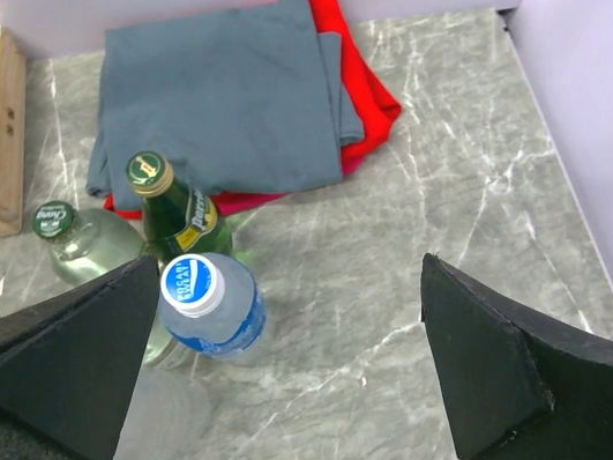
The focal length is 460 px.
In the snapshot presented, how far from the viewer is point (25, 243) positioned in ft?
1.517

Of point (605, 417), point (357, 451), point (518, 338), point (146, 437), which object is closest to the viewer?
point (605, 417)

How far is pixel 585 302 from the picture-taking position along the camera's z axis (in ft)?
1.461

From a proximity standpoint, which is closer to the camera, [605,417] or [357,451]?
[605,417]

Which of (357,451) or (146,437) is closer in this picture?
(146,437)

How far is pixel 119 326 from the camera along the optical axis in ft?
0.392

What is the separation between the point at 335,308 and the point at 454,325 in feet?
1.090

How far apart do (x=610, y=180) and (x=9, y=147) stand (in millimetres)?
631

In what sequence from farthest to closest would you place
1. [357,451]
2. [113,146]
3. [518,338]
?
[113,146] > [357,451] > [518,338]

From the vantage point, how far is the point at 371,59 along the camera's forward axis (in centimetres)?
54.7

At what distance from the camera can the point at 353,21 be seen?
56.6cm

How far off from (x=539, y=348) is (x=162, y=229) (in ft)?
0.973

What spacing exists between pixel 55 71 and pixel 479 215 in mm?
523

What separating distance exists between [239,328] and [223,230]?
128 mm

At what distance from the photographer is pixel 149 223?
13.17 inches

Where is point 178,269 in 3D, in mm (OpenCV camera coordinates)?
(-68, 21, 241)

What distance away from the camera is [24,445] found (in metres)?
0.081

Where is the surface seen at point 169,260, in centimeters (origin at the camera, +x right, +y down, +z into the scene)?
(-11.1, 2.5, 36.7)

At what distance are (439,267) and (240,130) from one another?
1.158ft

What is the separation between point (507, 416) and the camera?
0.085 meters

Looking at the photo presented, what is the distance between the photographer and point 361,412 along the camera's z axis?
0.411 meters

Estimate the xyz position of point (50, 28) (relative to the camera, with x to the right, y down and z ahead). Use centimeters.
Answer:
(-29.8, -23.4, 50.9)

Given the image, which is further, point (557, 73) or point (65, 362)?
point (557, 73)
